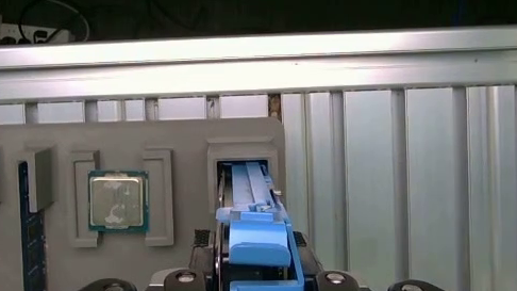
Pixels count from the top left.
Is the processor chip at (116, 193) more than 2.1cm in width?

yes

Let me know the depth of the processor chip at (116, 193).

Approximately 0.255m.

